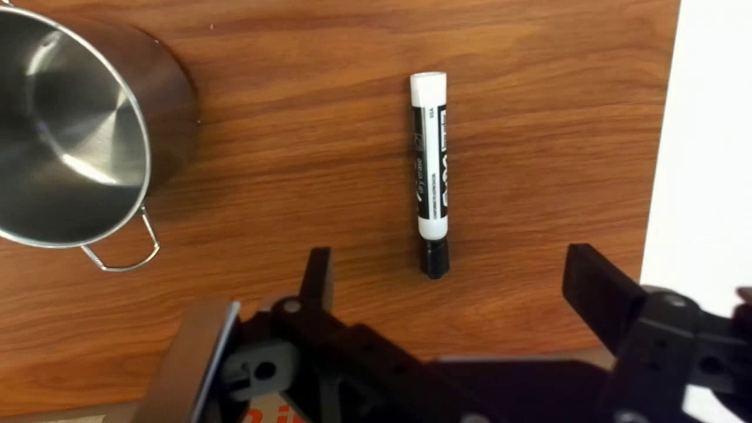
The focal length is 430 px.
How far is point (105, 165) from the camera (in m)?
0.244
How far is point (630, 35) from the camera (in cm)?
23.3
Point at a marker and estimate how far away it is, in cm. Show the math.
Position in the image: (431, 173)
Edges: (428, 72), (430, 278)
Apparent size = sqrt((430 - 428)^2 + (278 - 72)^2) = 206 px
Actual size ≈ 12.5 cm
Depth = focal length * actual size / apparent size = 430 * 12.5 / 206 = 26.1 cm
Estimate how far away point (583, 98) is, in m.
0.245
